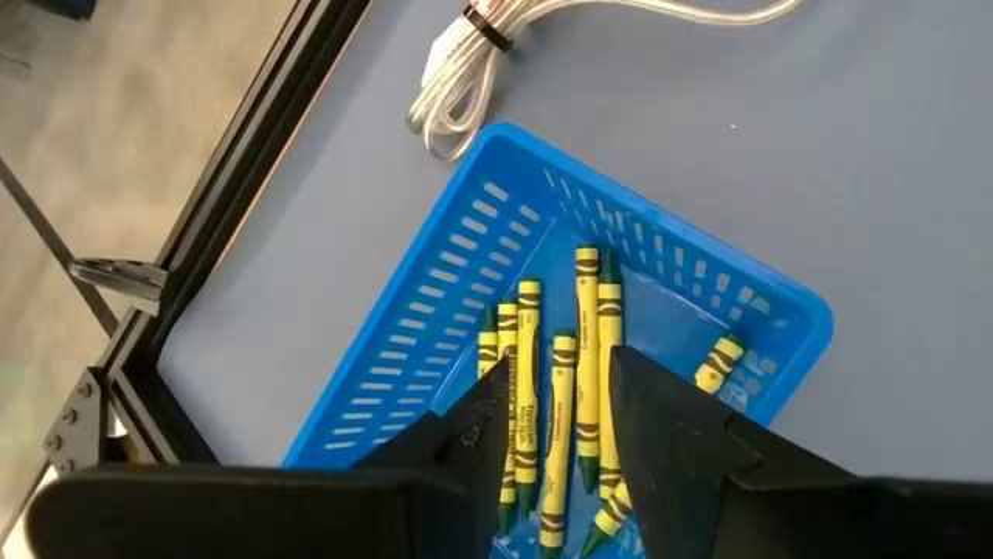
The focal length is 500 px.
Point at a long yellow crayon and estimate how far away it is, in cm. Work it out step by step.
Location: (608, 289)
Endpoints: (610, 250), (610, 494)
Size in pixels = 494 - 250 = 244 px
Actual size ≈ 8.8 cm
Distance = focal length * actual size / size in pixels = 500 * 8.8 / 244 = 18.0 cm
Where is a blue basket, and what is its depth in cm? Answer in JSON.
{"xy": [529, 204], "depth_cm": 18.7}
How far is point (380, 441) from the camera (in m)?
0.207
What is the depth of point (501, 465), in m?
0.085
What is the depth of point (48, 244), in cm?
180.7
